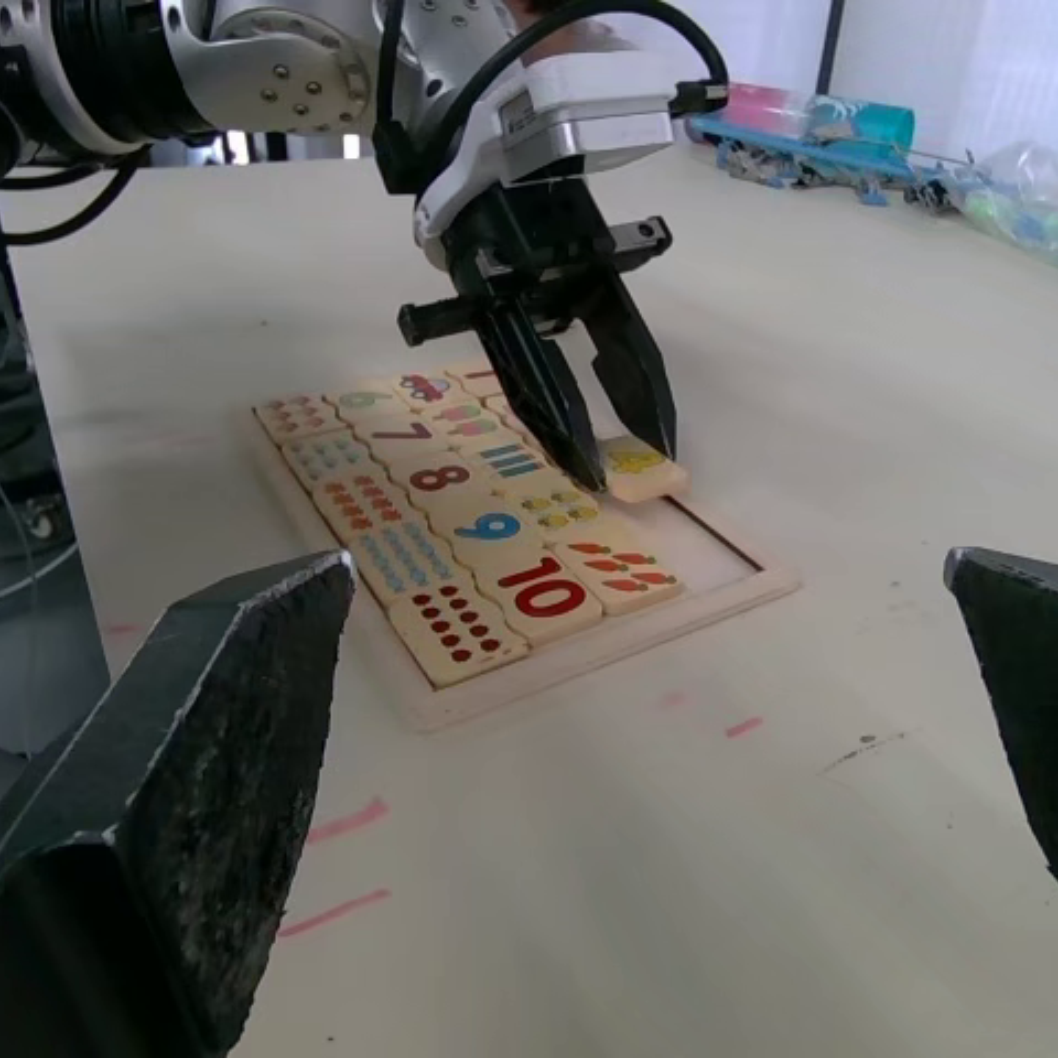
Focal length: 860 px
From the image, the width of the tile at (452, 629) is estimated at 3 cm.
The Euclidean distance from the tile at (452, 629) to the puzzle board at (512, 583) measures 3 cm.
